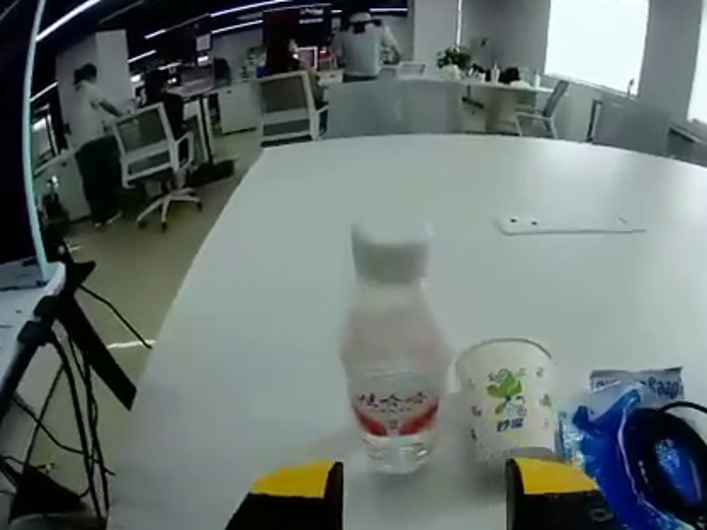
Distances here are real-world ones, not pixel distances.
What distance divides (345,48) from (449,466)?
2.75 metres

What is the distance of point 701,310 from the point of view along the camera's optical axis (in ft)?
0.98

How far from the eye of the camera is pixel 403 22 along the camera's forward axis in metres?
4.83

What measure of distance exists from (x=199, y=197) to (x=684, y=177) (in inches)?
128.34

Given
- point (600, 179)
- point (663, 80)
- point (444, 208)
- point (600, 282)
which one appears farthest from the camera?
point (663, 80)

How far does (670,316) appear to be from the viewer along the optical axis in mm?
299

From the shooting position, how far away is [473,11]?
4.58 metres

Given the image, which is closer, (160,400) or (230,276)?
(160,400)

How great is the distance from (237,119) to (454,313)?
537.7cm

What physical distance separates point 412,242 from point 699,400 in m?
0.34

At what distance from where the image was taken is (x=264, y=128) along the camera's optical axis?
2.50m

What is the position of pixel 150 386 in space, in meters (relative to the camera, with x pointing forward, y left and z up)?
(0.300, 0.208, -0.110)

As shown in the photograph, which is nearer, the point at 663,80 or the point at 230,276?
the point at 230,276

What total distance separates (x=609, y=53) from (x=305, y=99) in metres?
2.95

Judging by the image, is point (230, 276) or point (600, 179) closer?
point (230, 276)

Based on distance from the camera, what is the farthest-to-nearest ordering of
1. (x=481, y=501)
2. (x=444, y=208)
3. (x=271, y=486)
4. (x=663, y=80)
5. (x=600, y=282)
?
(x=663, y=80) > (x=444, y=208) > (x=600, y=282) > (x=481, y=501) > (x=271, y=486)

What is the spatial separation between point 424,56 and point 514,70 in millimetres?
2202

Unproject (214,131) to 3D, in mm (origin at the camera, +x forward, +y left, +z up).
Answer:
(5027, 2213, 2075)

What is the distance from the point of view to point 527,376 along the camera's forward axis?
7.97 inches

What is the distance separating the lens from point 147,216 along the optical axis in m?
2.79

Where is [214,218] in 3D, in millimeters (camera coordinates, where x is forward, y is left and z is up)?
(2518, 1037, 360)

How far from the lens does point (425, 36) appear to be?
4664 mm

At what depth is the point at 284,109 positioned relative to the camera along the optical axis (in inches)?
94.77
